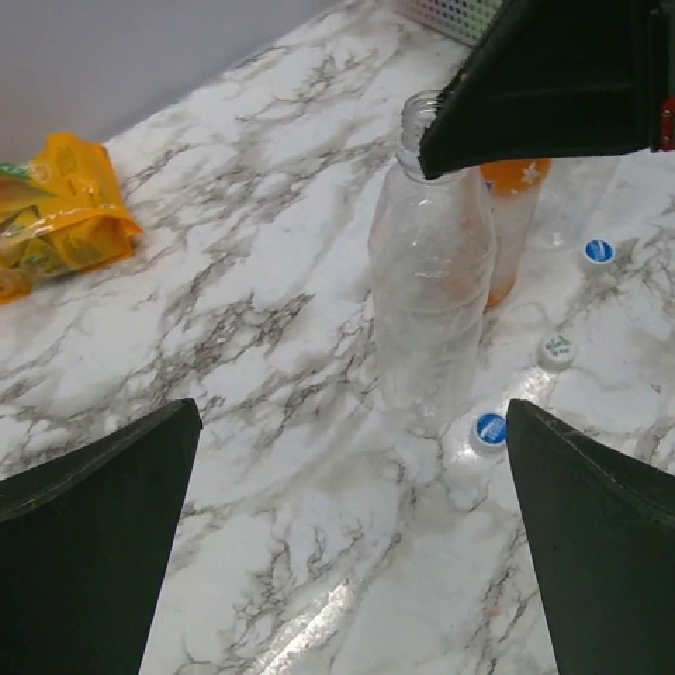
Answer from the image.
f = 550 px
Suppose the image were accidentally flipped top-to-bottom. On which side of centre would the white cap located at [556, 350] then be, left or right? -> right
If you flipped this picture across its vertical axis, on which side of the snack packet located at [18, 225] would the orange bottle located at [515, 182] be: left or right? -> left
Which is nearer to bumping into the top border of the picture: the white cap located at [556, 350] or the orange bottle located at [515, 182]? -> the orange bottle
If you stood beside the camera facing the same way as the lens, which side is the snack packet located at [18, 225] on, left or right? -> left
